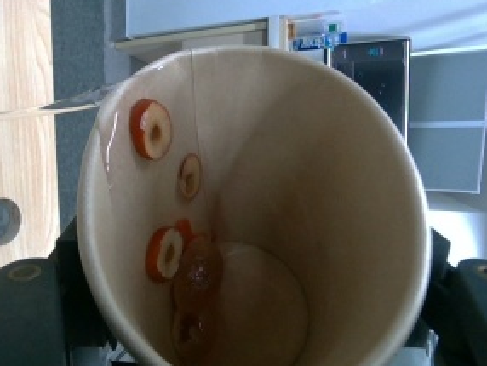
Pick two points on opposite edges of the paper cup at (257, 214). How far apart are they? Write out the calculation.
Real span ~ 7.4 cm
Edge pixels: (77, 214), (426, 214)
Span in pixels = 426 - 77 = 349 px
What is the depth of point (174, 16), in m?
1.502
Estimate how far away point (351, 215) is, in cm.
10.3
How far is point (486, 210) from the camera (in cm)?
242.3
